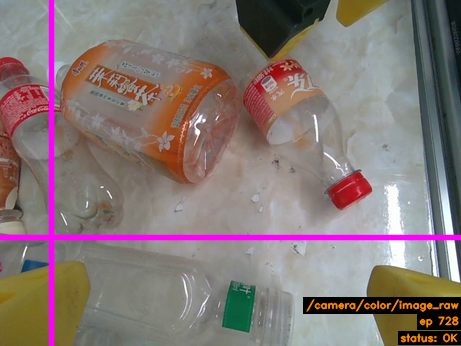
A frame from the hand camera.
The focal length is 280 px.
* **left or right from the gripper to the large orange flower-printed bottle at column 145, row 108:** Left
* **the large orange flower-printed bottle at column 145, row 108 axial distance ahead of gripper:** 149 millimetres
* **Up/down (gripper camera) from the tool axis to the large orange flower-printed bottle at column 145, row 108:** Up
